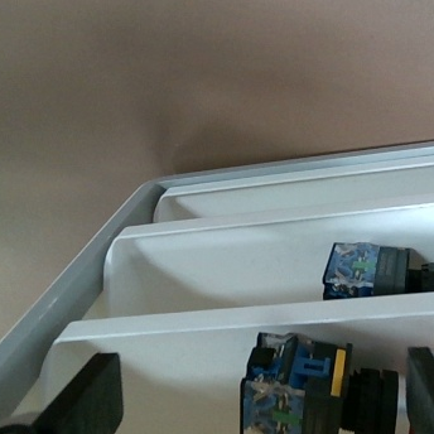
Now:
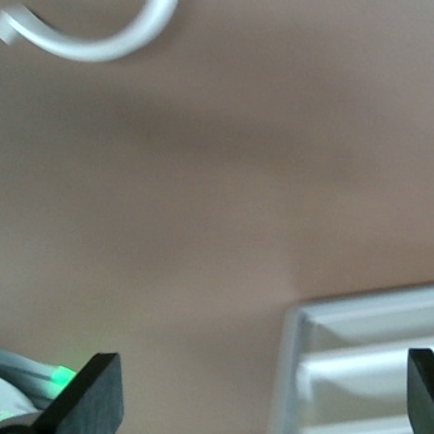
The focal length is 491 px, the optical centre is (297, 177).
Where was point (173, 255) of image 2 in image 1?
out of view
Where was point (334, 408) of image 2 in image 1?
[162, 307]
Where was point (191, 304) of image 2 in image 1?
[15, 172]
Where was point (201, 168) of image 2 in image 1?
out of view
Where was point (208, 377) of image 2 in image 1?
[50, 280]
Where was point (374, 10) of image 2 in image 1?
out of view
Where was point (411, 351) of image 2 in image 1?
on the gripper
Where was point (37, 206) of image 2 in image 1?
out of view
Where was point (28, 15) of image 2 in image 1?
out of view
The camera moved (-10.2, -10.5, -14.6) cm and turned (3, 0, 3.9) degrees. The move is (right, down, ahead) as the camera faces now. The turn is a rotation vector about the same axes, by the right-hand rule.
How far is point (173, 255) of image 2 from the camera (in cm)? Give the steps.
Match in image 1: out of view, so can't triangulate
Estimated depth ≈ 49.4 cm
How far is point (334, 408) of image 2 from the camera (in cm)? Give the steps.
Match in image 1: (162, 307)
Lens distortion: small
With the camera's turn undone = (162, 307) rotated by (-3, 0, -3.9) degrees = (170, 344)
Shift in x = 170 - 334 = -164 px
Pixels from centre = 170 - 297 = -127 px
Depth = (focal length * move right - pixels from centre * move ahead) / shift = (491 * (-10.2) - (-127) * (-14.6)) / (-164) = (-5008.2 - 1854.2) / (-164) = -6862.4 / (-164) = 41.8 cm
